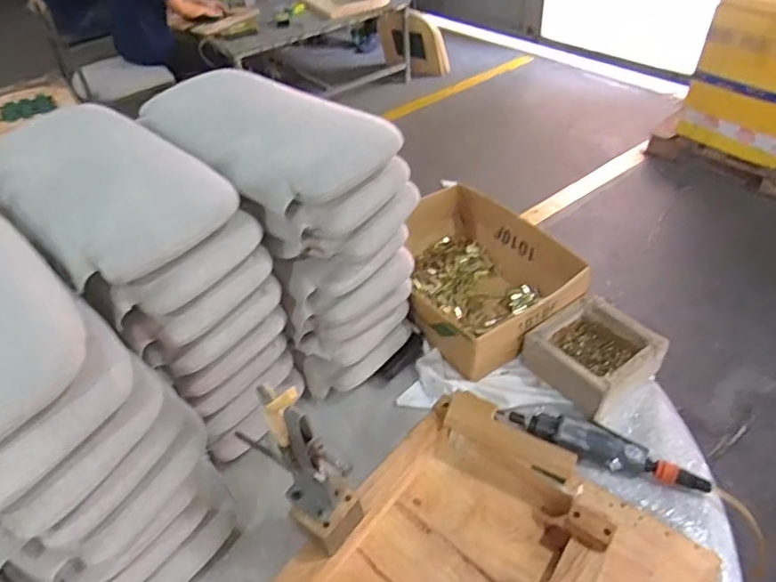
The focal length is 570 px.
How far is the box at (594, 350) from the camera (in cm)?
94.8
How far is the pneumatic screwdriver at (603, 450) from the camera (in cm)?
84.8
